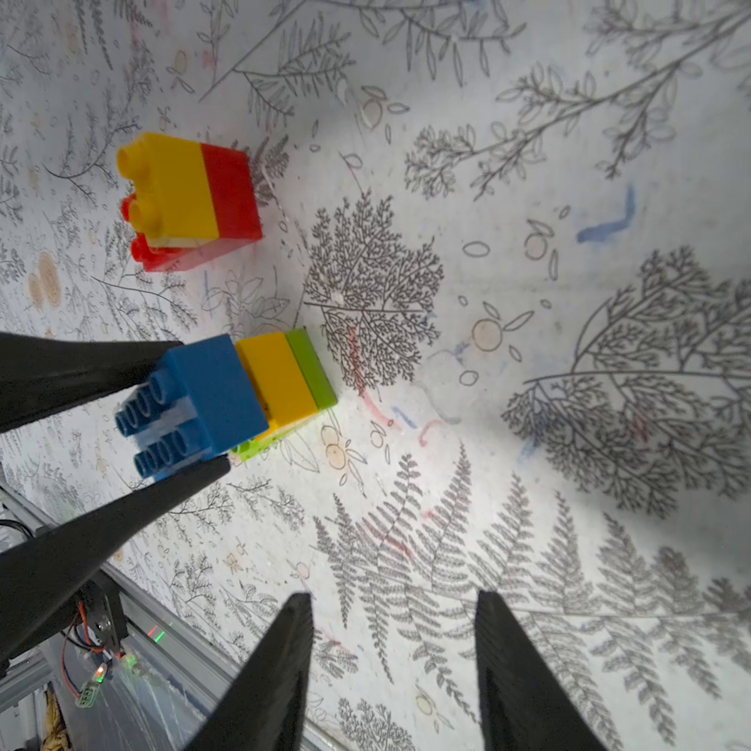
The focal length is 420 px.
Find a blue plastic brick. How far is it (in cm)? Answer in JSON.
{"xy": [192, 413], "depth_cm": 12.1}
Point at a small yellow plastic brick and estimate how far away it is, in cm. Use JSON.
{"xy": [171, 212], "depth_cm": 14.0}
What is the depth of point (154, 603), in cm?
33.1
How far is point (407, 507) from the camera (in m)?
0.153
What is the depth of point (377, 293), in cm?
14.1
